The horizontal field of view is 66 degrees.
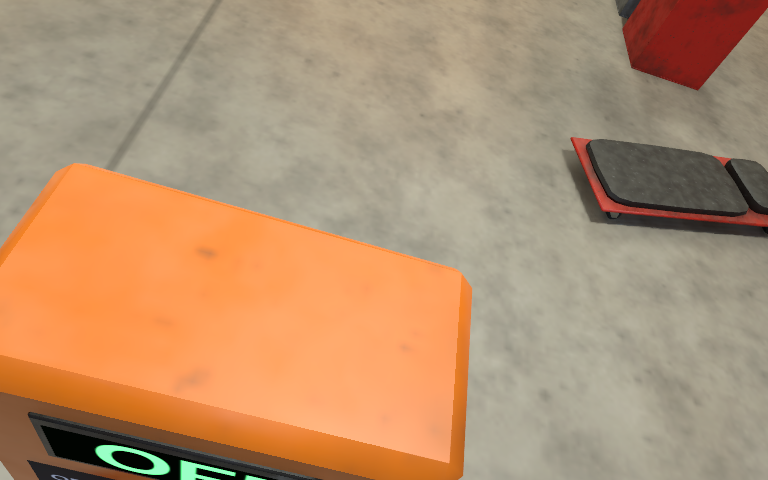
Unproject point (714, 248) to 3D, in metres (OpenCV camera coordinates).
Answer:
(1.349, 0.035, 2.401)

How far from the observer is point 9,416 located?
0.803ft

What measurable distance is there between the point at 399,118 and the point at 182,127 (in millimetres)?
836

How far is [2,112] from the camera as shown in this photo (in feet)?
6.093

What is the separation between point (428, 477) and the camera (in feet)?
0.801

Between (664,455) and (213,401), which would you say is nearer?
(213,401)

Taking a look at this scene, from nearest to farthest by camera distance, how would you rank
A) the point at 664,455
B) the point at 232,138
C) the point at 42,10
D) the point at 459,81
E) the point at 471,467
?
the point at 471,467 → the point at 664,455 → the point at 232,138 → the point at 42,10 → the point at 459,81

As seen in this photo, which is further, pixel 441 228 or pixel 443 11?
pixel 443 11

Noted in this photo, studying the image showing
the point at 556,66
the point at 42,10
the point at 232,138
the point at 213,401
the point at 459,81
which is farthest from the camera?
the point at 556,66

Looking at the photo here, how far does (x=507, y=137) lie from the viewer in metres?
2.481

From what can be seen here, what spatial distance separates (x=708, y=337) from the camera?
208.7 centimetres

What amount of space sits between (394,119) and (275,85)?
48.3cm

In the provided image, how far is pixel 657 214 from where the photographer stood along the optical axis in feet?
7.516

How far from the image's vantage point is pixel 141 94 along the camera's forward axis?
6.777 ft

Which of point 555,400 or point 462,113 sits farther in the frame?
point 462,113

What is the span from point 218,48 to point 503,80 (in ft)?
4.194

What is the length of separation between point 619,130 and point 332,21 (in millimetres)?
1416

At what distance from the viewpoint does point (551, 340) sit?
189.1 centimetres

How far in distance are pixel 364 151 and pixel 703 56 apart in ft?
6.610

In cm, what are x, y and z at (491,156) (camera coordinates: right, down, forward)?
(43.4, -33.7, 237.6)

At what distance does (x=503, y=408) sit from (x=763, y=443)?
0.892 meters

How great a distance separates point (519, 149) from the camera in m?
2.453

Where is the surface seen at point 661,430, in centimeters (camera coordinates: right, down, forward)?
(84.6, 58.1, 179.5)
